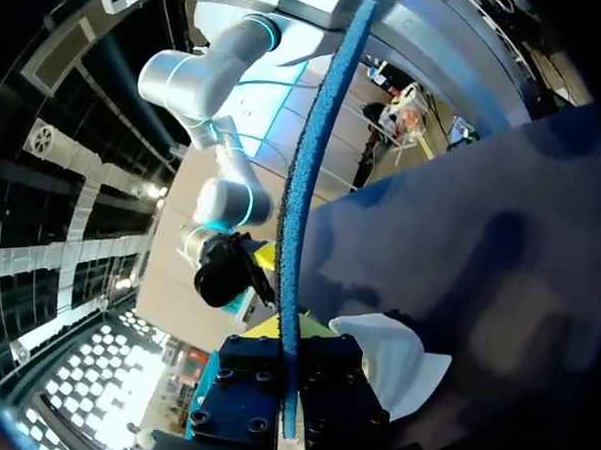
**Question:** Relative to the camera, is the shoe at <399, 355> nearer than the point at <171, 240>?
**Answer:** yes

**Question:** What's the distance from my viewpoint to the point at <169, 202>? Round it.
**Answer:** About 2.0 metres.

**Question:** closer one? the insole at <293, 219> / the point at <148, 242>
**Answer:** The insole at <293, 219> is closer to the camera.

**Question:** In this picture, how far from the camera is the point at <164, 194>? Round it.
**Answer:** 5.4 metres from the camera.

